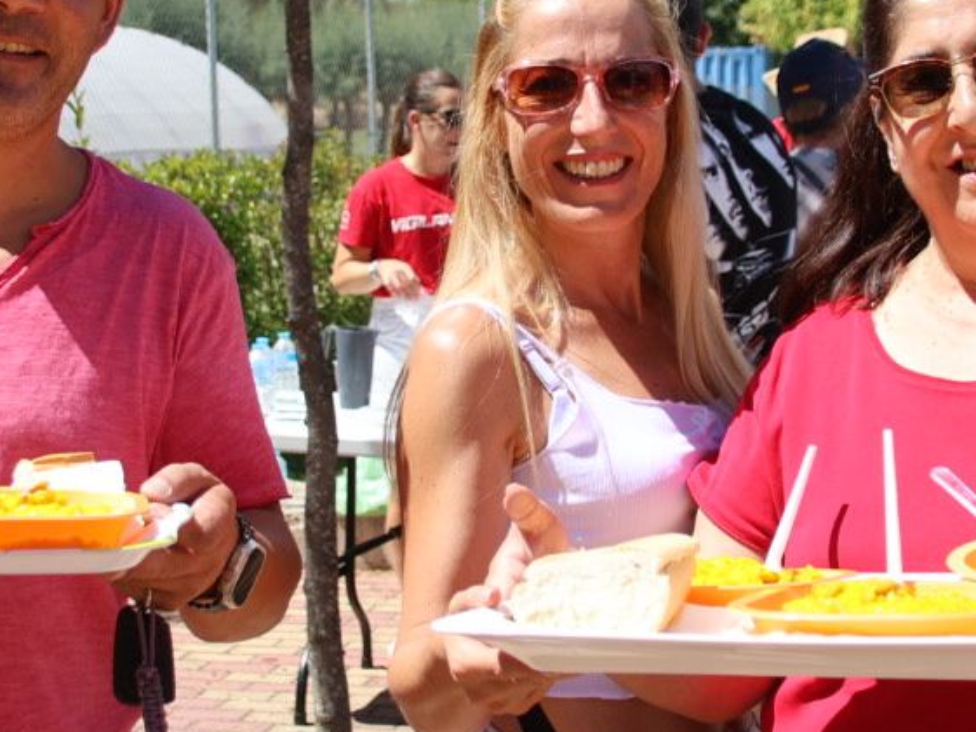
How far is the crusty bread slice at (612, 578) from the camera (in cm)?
192.7
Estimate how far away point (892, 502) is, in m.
1.992
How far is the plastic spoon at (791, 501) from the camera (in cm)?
206.8
